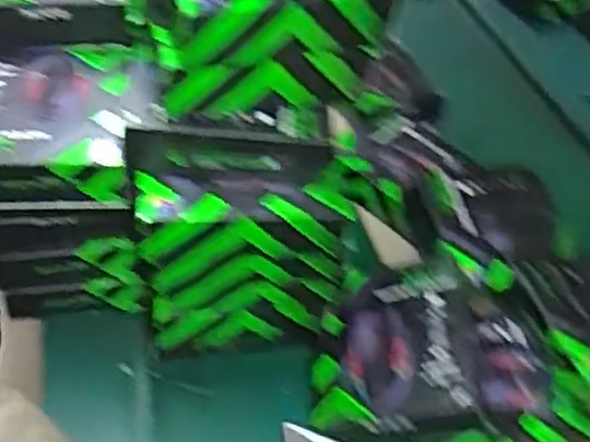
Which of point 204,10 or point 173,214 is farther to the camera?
point 173,214

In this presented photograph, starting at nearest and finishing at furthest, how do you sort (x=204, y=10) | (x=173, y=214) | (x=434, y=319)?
(x=204, y=10) → (x=173, y=214) → (x=434, y=319)

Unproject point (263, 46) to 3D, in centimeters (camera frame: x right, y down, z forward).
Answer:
(-2.6, -14.2, 57.2)

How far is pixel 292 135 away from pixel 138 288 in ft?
0.987

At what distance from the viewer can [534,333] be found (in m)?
0.780

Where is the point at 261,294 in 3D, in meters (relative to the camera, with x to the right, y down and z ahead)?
(-0.034, 0.072, 0.710)

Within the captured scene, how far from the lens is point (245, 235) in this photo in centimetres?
61.7

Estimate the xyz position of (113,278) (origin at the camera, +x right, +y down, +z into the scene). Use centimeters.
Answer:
(-20.4, 6.5, 78.6)

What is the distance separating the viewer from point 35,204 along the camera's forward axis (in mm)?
643

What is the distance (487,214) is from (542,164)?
36.2 centimetres

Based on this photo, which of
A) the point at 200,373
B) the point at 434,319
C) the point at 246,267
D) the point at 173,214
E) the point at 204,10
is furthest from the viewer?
the point at 200,373

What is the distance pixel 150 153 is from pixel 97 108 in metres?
0.094

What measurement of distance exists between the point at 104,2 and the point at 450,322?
484 millimetres

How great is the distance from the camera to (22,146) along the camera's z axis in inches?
24.34

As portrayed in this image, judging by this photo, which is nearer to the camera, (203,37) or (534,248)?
(203,37)

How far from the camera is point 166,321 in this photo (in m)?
0.719

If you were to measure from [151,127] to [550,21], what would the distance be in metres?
1.033

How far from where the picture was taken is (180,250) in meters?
0.624

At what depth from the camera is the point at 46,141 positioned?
2.056 feet

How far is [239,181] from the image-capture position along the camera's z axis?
62.6 centimetres

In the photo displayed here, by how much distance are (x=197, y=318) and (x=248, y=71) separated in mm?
265

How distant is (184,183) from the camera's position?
24.76 inches

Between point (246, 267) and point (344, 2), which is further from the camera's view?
point (246, 267)
